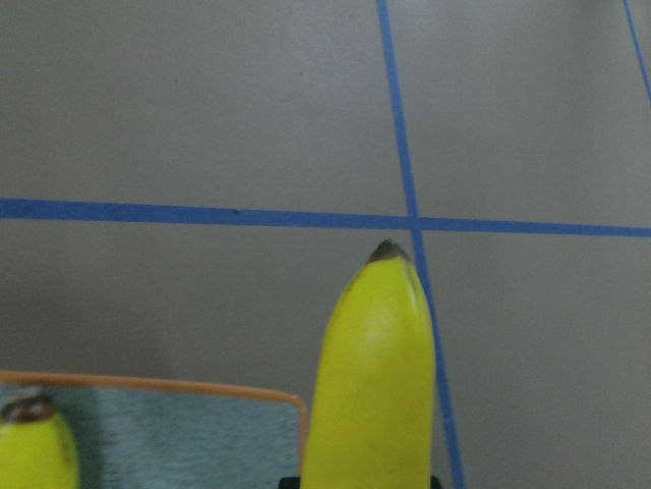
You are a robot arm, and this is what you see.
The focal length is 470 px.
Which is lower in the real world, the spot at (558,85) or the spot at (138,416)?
the spot at (558,85)
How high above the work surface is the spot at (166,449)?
0.9 inches
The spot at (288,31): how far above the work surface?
0.0 inches
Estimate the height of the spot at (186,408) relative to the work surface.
0.8 inches
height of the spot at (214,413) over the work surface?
0.8 inches
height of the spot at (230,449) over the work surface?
0.8 inches
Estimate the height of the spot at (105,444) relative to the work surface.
0.9 inches
